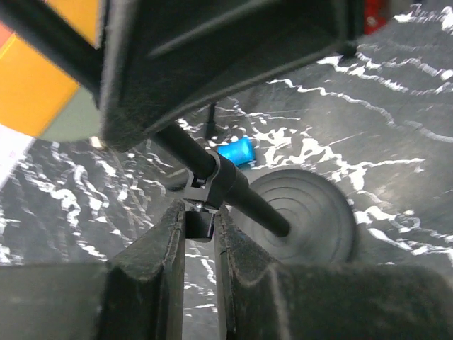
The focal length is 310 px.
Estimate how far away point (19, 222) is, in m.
0.482
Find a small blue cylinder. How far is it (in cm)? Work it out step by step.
Location: (236, 151)
Edges: (233, 142), (241, 164)
Size in pixels = sqrt((241 - 233)^2 + (164 - 142)^2) = 23 px
True size ≈ 2.4 cm
Distance = focal length * true size / size in pixels = 310 * 2.4 / 23 = 32.3 cm
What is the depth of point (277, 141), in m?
0.306
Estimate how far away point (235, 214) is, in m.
0.292
